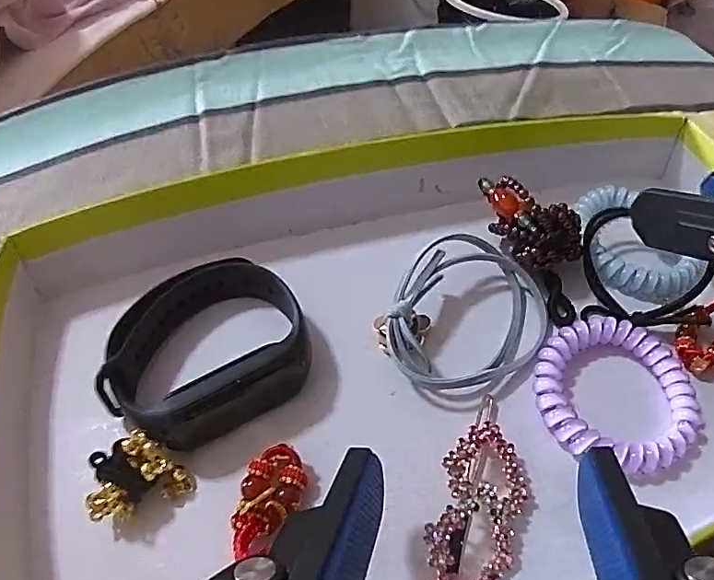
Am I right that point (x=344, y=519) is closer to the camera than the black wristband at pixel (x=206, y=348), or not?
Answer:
Yes
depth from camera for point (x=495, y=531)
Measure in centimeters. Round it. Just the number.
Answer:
13
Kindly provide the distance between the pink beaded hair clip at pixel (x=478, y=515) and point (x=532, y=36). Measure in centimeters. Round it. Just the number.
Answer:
29
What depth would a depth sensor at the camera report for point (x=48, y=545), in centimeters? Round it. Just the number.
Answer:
14
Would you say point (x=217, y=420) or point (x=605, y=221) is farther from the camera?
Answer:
point (x=605, y=221)
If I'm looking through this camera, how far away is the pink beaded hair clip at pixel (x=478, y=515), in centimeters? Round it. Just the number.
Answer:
14
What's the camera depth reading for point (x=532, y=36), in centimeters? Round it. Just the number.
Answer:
31
